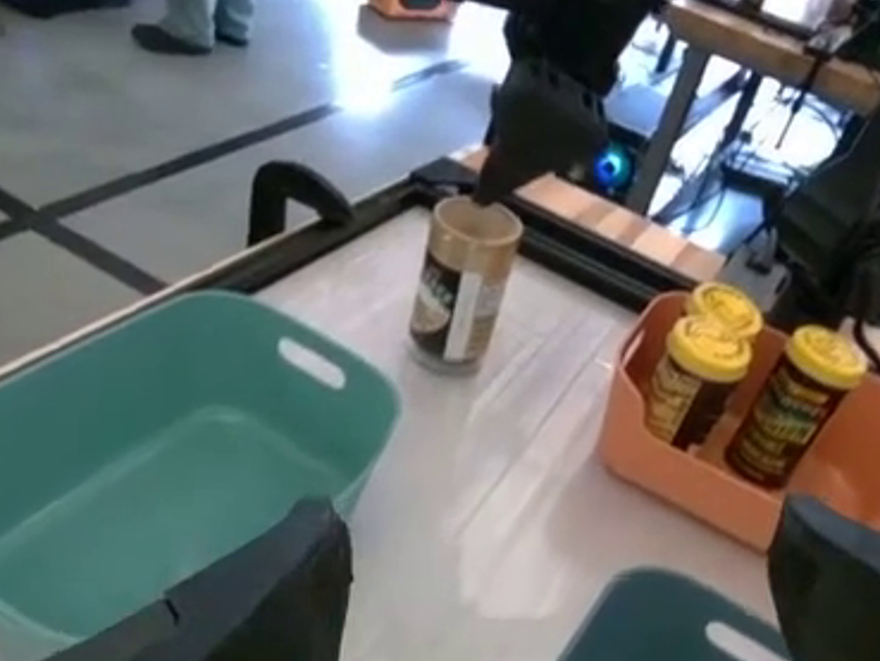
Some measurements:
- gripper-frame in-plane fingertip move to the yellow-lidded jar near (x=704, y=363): 12 cm right, then 8 cm down
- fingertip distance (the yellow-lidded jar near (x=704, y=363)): 36 cm
